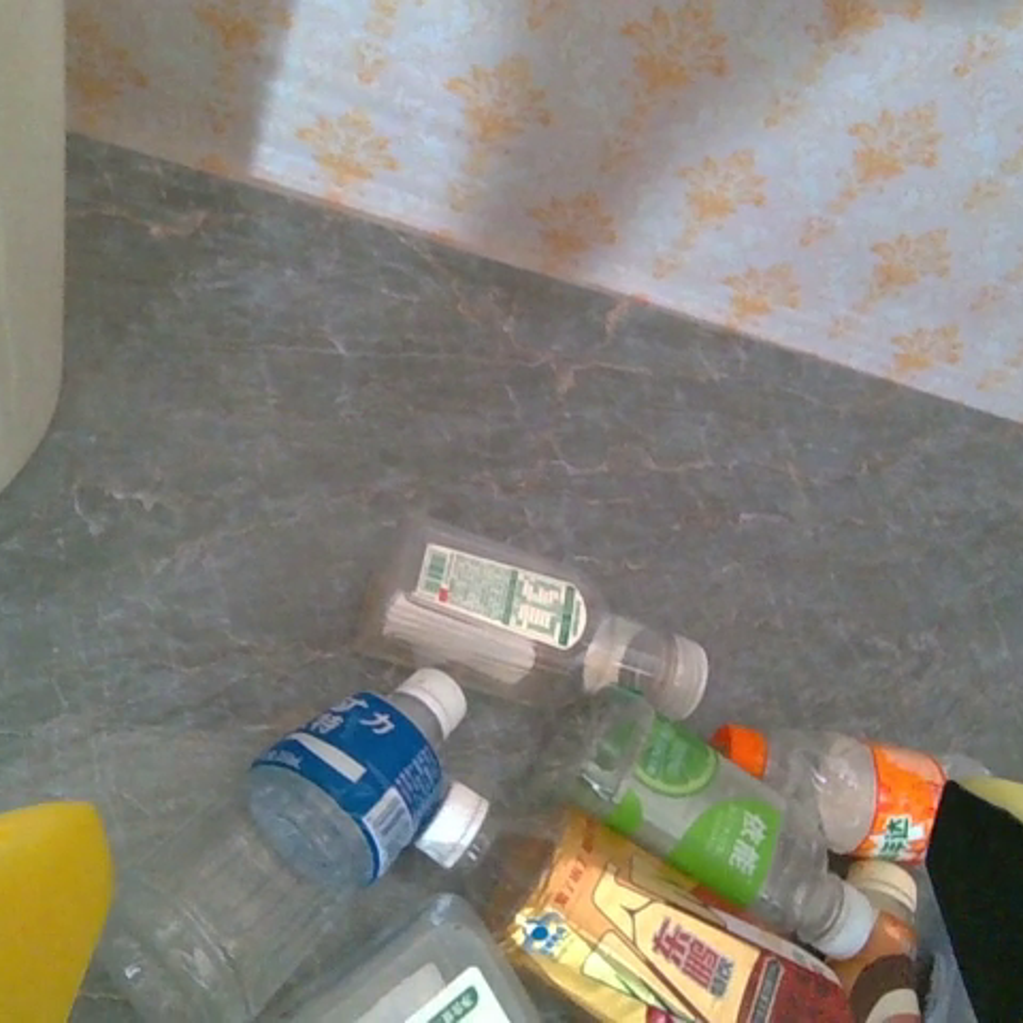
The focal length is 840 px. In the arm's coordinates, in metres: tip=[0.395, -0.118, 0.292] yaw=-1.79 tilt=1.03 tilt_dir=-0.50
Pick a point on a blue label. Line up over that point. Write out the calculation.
Blue label: pixel (356, 751)
Spot straight below the gripper: (245, 932)
Error right in the image ≈ 0.031 m
Error up in the image ≈ 0.060 m
Image right, in the arm's axes = (cos(yaw), sin(yaw)) = (cos(-1.79), sin(-1.79)) = (-0.217, -0.976)
Image up, in the arm's axes = (-sin(yaw), cos(yaw)) = (0.976, -0.217)
Move = error right × image right + error up × image up = 0.031 × (-0.217, -0.976) + 0.060 × (0.976, -0.217) = (0.052, -0.043) m
Goal = tip + move = (0.395, -0.118) + (0.052, -0.043) = (0.447, -0.161) m
Distance to move = √(0.052² + (-0.043)²) = 0.067 m
Lined up already (within 0.02 m)? 0.067 ≥ 0.02, so no
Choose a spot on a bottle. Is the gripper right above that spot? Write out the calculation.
Bottle: pixel (469, 606)
Spot straight below the gripper: (245, 932)
Error right in the image ≈ 0.074 m
Error up in the image ≈ 0.125 m
Image right, in the arm's axes = (cos(yaw), sin(yaw)) = (cos(-1.79), sin(-1.79)) = (-0.217, -0.976)
Image up, in the arm's axes = (-sin(yaw), cos(yaw)) = (0.976, -0.217)
Move = error right × image right + error up × image up = 0.074 × (-0.217, -0.976) + 0.125 × (0.976, -0.217) = (0.106, -0.099) m
Goal = tip + move = (0.395, -0.118) + (0.106, -0.099) = (0.501, -0.217) m
Distance to move = √(0.106² + (-0.099)²) = 0.145 m
Lined up (within 0.02 m)? 0.145 ≥ 0.02, so no
